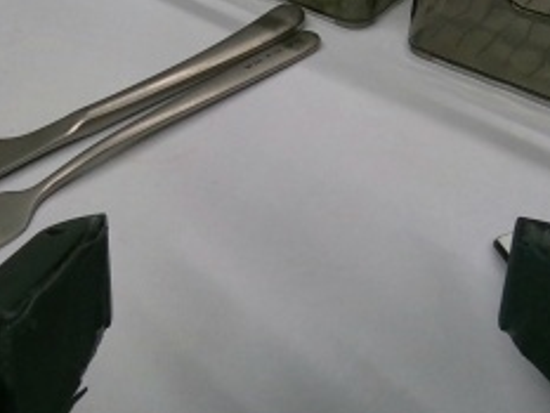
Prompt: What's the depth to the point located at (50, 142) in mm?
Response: 184

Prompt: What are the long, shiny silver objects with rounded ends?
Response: They are metal cutlery, with their handles in view.

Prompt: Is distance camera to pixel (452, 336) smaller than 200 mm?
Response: yes

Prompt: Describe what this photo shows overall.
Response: The photo looks down at a plain white surface with two pieces of metal cutlery lying side by side at the upper left. Parts of smoky, see-through containers are visible along the top edge toward the right. Dark gripper fingers come in from the left and right sides.

